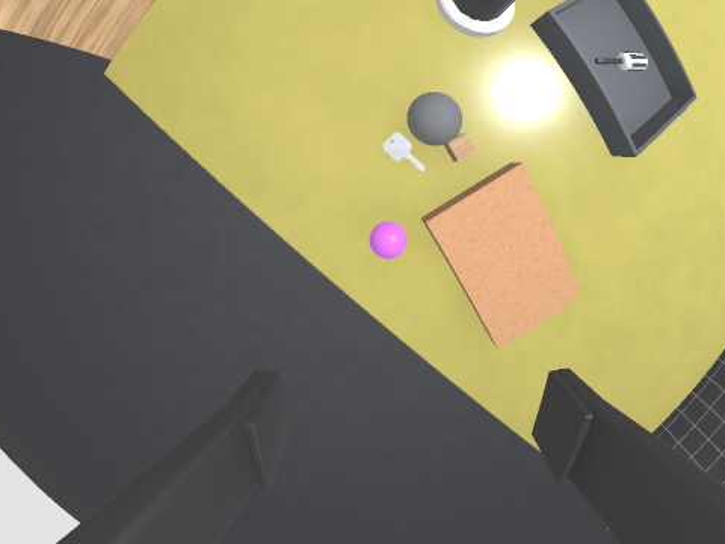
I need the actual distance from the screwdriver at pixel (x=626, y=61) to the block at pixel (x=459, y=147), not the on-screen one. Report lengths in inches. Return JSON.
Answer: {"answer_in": 10.7}
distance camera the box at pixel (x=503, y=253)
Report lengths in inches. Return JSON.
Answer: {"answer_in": 14.0}
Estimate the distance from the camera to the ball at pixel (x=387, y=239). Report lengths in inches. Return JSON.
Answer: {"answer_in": 13.7}
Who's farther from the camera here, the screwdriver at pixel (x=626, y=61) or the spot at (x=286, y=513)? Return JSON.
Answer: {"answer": "spot at (x=286, y=513)"}
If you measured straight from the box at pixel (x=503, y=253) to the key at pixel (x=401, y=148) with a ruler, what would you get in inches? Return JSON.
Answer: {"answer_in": 6.3}
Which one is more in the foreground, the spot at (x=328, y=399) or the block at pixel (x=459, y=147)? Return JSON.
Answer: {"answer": "block at pixel (x=459, y=147)"}
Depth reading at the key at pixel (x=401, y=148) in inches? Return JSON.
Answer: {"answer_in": 13.9}
